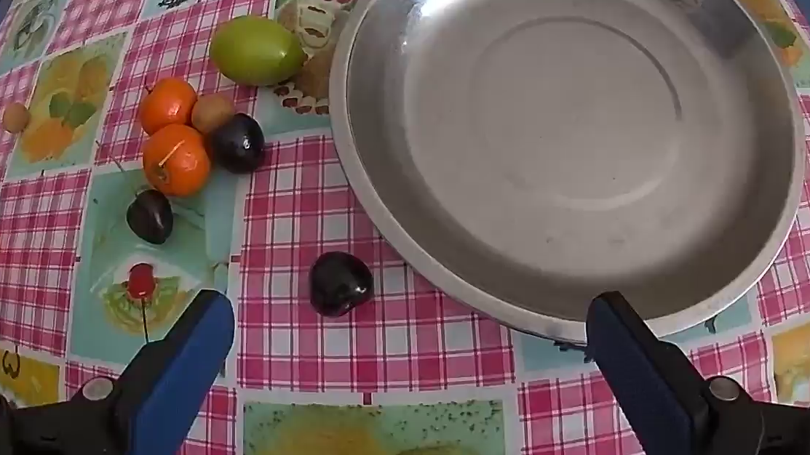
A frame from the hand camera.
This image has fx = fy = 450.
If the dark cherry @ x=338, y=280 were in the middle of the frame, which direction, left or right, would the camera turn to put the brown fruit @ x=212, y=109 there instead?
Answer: left
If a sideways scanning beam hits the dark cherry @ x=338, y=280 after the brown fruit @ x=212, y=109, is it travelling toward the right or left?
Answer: right
